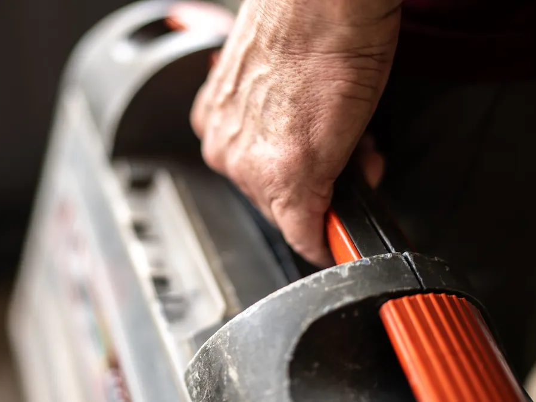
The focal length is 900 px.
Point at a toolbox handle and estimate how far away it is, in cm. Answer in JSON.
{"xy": [436, 337], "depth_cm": 46.0}
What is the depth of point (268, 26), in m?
0.544
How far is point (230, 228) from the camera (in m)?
0.678
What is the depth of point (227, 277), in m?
0.635
